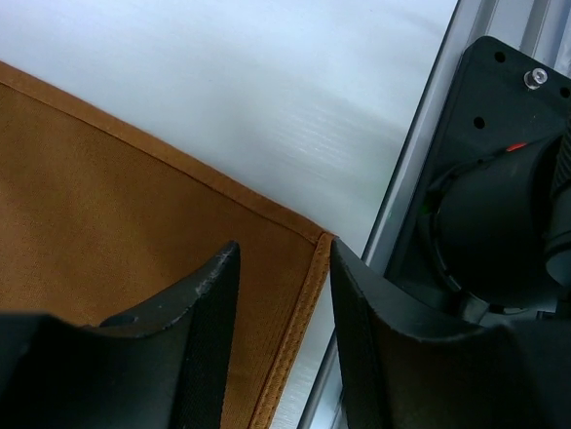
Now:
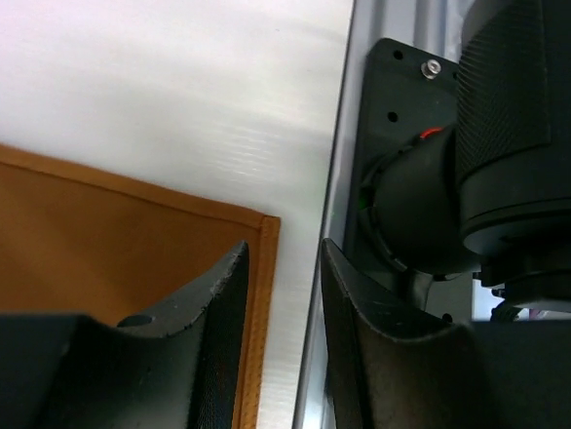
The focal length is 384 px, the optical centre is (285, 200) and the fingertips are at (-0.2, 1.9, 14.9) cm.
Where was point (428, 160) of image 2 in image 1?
[514, 169]
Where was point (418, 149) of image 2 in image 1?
[503, 159]
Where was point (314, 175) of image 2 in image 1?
[378, 169]
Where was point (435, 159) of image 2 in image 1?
[524, 168]
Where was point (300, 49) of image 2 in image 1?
[392, 34]
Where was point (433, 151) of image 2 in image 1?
[522, 160]
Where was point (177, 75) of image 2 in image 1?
[258, 41]
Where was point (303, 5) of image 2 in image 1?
out of view
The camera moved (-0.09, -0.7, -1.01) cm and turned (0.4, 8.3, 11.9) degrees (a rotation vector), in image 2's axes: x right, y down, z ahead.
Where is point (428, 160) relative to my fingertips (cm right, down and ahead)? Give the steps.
Match in image 1: (514, 169)
Lens distortion: small
Without the rotation = (514, 169) rotated by (-0.4, -8.3, -11.9) degrees = (434, 136)
Shift in y = 136 - 160 = -24 px
Pixels from centre = 136 - 200 = -64 px
Depth = (focal length · move down - pixels from centre · move ahead) / shift = (384 · (-0.7) - (-64) · (-1.01)) / (-24) = (-268.8 - 64.64) / (-24) = -333.44 / (-24) = 13.9 cm
Right of the camera = (x - centre x) · depth / focal length = (428 - 285) · 13.9 / 384 = 5.2 cm
Down from the camera = (y - centre y) · depth / focal length = (160 - 200) · 13.9 / 384 = -1.4 cm
Offset = (right, down, depth) - fingertips = (5.2, -1.4, 13.9) - (-0.2, 1.9, 14.9) = (5.4, -3.3, -1.0) cm
Between the fingers? no
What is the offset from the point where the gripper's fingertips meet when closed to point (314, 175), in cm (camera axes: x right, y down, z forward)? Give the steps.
Match in image 1: (378, 169)
Lens distortion: small
Without the rotation = (378, 169) rotated by (-0.4, -8.3, -11.9) degrees = (313, 160)
Shift in y = 160 - 175 = -15 px
Pixels from centre = 160 - 200 = -40 px
Depth = (focal length · move down - pixels from centre · move ahead) / shift = (384 · (-0.7) - (-40) · (-1.01)) / (-15) = (-268.8 - 40.4) / (-15) = -309.2 / (-15) = 20.6 cm
Right of the camera = (x - centre x) · depth / focal length = (314 - 285) · 20.6 / 384 = 1.6 cm
Down from the camera = (y - centre y) · depth / focal length = (175 - 200) · 20.6 / 384 = -1.3 cm
Offset = (right, down, depth) - fingertips = (1.6, -1.3, 20.6) - (-0.2, 1.9, 14.9) = (1.8, -3.2, 5.7) cm
Between the fingers? no
